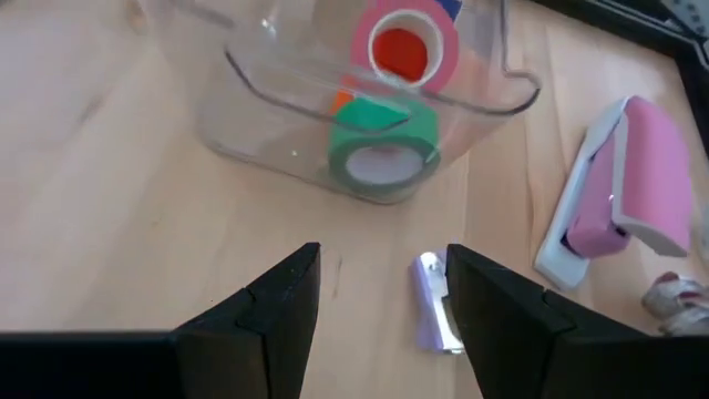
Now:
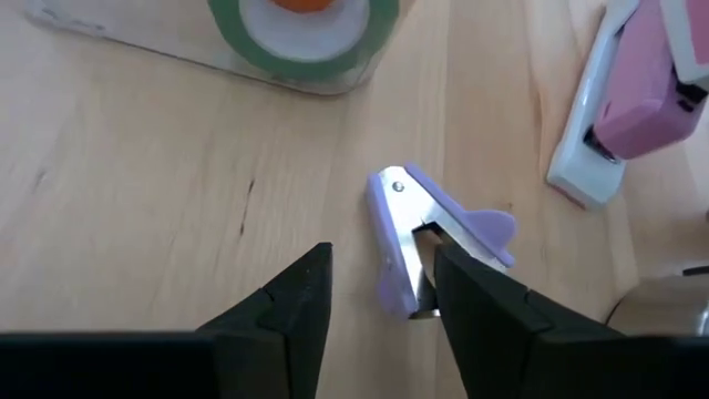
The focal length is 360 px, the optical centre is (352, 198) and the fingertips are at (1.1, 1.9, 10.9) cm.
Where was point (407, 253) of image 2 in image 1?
[438, 311]
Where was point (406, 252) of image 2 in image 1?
[437, 310]
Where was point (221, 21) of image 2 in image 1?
[331, 159]
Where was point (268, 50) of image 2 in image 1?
[356, 179]
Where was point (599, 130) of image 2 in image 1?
[570, 237]
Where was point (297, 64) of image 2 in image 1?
[371, 185]
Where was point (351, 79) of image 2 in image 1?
[404, 194]
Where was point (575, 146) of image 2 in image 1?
[555, 243]
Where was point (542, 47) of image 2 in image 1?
[536, 162]
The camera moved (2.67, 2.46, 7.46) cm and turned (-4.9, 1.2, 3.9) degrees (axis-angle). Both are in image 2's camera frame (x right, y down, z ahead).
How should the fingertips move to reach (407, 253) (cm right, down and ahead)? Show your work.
Same point in image 1: (438, 311)
Lens distortion: small
Corrected for the turn = (438, 311) rotated by (4.9, -1.2, -3.9) degrees = (435, 272)
Parallax in x = 435 - 407 = 28 px
Pixels from centre = 435 - 352 = 83 px
Depth = (focal length * move right - pixels from centre * move ahead) / parallax = (360 * 2.67 - 83 * 7.46) / 28 = (961.2 - 619.18) / 28 = 342.02 / 28 = 12.2 cm
Right of the camera = (x - centre x) * depth / focal length = (407 - 352) * 12.2 / 360 = 1.9 cm
Down from the camera = (y - centre y) * depth / focal length = (253 - 198) * 12.2 / 360 = 1.9 cm
Offset = (right, down, depth) - fingertips = (1.9, 1.9, 12.2) - (1.1, 1.9, 10.9) = (0.8, 0.0, 1.3) cm
Is that point where the fingertips would close? maybe
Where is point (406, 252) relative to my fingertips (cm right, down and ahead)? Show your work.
Same point in image 1: (437, 310)
Lens distortion: small
Corrected for the turn = (437, 310) rotated by (4.9, -1.2, -3.9) degrees = (434, 271)
Parallax in x = 434 - 406 = 28 px
Pixels from centre = 434 - 352 = 82 px
Depth = (focal length * move right - pixels from centre * move ahead) / parallax = (360 * 2.67 - 82 * 7.46) / 28 = (961.2 - 611.72) / 28 = 349.48 / 28 = 12.5 cm
Right of the camera = (x - centre x) * depth / focal length = (406 - 352) * 12.5 / 360 = 1.9 cm
Down from the camera = (y - centre y) * depth / focal length = (252 - 198) * 12.5 / 360 = 1.9 cm
Offset = (right, down, depth) - fingertips = (1.9, 1.9, 12.5) - (1.1, 1.9, 10.9) = (0.8, 0.0, 1.6) cm
Is that point where the fingertips would close? maybe
